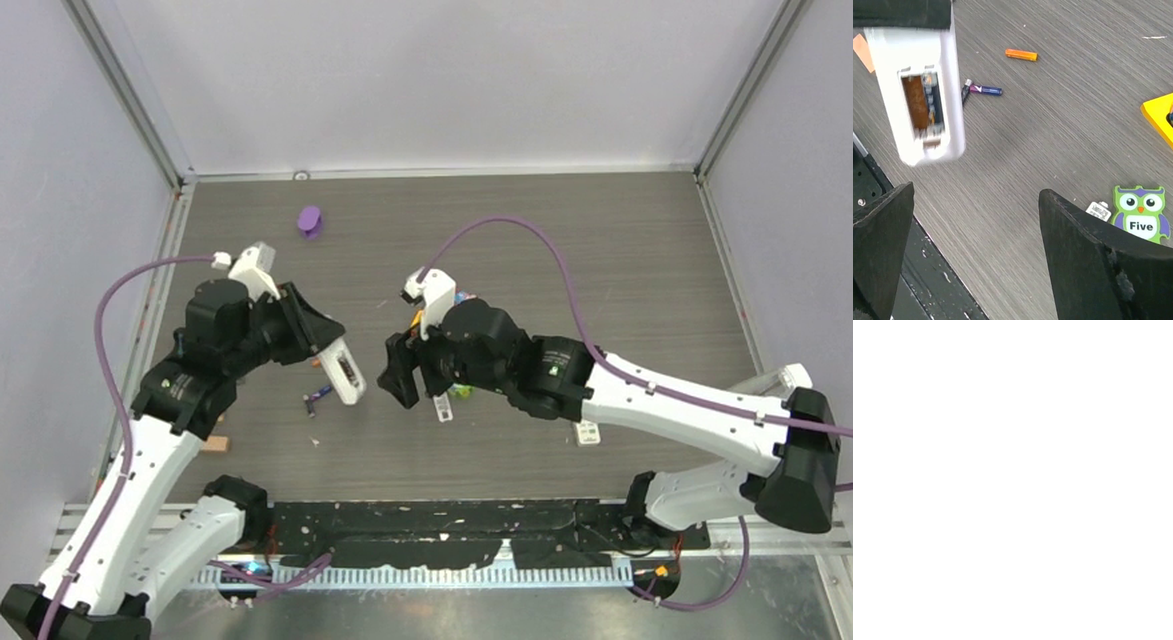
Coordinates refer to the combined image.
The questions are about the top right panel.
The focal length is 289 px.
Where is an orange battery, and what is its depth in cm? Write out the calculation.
Pixel: (1021, 54)
Edges: (1005, 52), (1037, 57)
Size in pixels = sqrt((1037 - 1005)^2 + (57 - 52)^2) = 32 px
Physical size: about 4.4 cm
Depth = focal length * physical size / size in pixels = 289 * 4.4 / 32 = 39.7 cm
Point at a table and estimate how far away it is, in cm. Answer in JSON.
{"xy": [1069, 133], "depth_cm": 35.2}
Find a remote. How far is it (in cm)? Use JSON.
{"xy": [917, 93], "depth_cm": 18.1}
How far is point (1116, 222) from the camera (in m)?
0.305
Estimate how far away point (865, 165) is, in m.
0.421
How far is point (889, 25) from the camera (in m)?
0.139
